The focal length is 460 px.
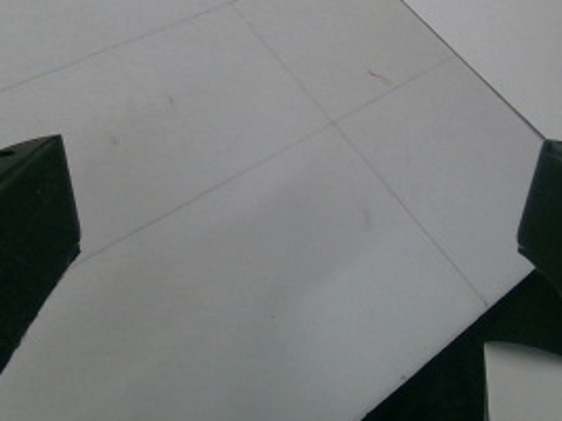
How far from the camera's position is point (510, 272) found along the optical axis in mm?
203

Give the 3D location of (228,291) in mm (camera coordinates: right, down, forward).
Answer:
(-21, 31, 178)

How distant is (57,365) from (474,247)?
175 mm

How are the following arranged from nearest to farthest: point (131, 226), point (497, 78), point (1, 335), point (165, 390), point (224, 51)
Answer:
point (1, 335) → point (165, 390) → point (131, 226) → point (224, 51) → point (497, 78)

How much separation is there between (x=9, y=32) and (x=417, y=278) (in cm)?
22.2

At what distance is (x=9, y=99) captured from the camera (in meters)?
0.20

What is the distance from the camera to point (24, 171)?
0.07m

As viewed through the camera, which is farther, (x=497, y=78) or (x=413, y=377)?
(x=497, y=78)

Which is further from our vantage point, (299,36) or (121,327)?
(299,36)

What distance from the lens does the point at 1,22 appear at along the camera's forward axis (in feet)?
0.70

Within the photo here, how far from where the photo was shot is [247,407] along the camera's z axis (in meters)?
0.16

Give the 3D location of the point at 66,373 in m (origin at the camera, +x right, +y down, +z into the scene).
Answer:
(-0.075, 0.057, 0.157)

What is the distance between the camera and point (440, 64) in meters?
0.25

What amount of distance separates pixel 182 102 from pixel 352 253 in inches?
4.13

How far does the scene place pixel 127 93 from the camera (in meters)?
0.21

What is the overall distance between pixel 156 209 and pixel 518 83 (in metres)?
0.20

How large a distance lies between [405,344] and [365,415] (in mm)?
32

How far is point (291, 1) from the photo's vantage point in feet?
0.82

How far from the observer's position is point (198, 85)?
21.8cm

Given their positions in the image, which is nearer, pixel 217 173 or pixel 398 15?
pixel 217 173

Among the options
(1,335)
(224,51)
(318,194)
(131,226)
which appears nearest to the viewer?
(1,335)

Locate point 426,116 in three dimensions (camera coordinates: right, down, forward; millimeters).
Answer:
(73, -48, 232)
